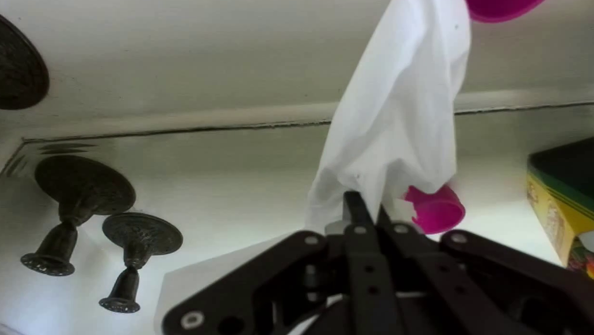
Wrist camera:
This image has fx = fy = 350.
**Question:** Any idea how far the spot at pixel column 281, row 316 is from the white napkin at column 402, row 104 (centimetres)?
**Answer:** roughly 9.5 centimetres

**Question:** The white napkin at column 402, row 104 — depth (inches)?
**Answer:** roughly 5.8 inches

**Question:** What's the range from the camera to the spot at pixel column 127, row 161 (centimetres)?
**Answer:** roughly 34.5 centimetres

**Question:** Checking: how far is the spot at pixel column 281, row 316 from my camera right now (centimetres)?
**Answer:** roughly 11.0 centimetres

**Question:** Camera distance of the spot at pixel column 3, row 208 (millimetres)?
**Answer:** roughly 307 millimetres

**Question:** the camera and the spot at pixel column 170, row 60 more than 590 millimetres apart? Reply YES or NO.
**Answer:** NO

